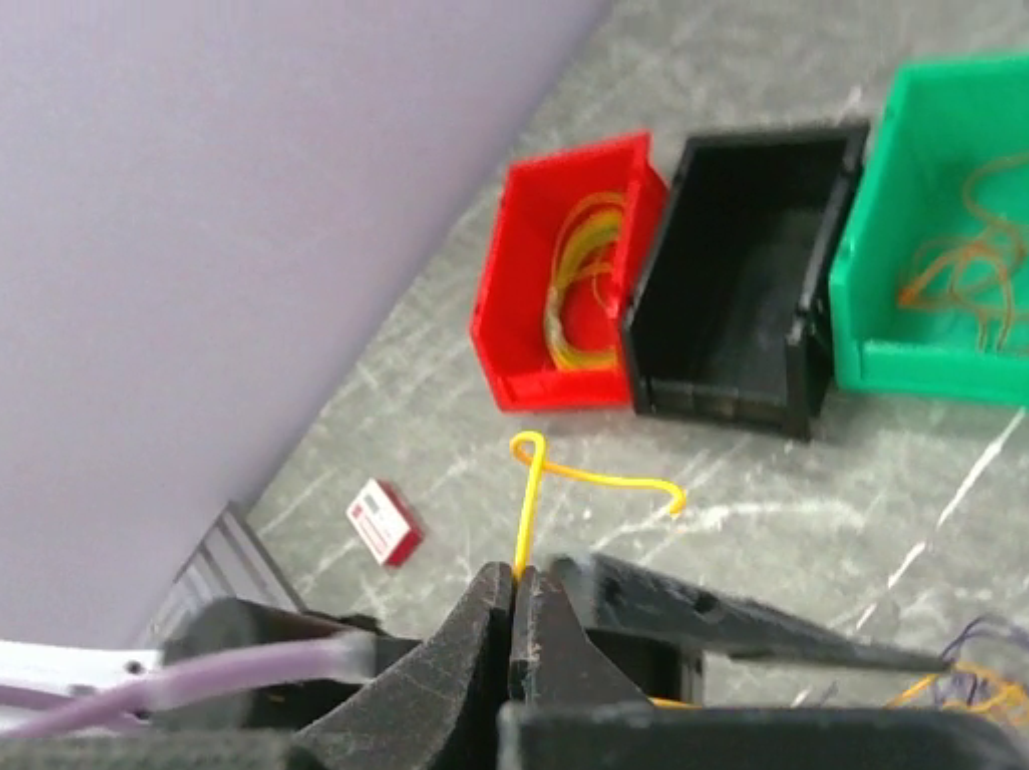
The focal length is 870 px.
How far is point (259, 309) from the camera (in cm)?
73.8
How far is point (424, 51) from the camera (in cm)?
71.4
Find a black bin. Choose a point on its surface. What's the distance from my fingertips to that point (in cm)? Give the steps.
Where the fingertips would meet: pixel (523, 586), depth ≈ 14.9 cm
Black bin: pixel (727, 319), depth ≈ 59.0 cm
Forward = object depth − fingertip depth = 59.0 − 14.9 = 44.1 cm
Right of the fingertips ≈ 12.1 cm
Down from the fingertips ≈ -12.5 cm
Straight-line distance = √(forward² + right² + down²) = √(44.1² + 12.1² + (-12.5)²) = 47.4 cm
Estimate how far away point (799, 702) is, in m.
0.492
